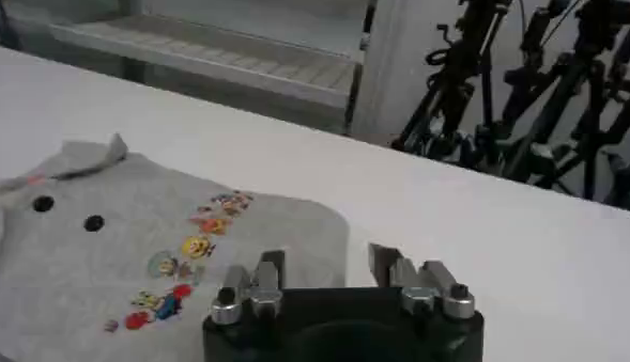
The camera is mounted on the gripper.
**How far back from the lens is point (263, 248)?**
0.300 meters

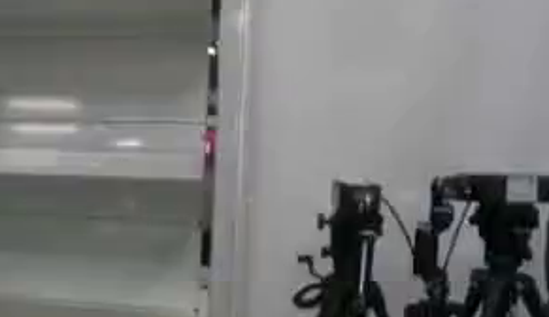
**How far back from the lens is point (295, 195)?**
1.574 meters

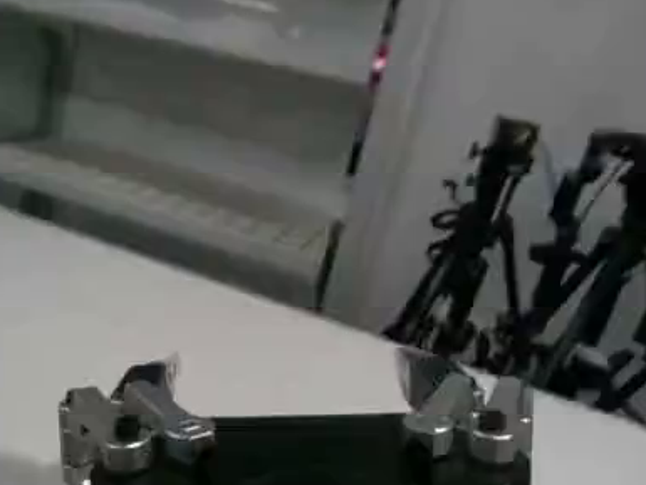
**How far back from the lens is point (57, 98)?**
1.506 meters

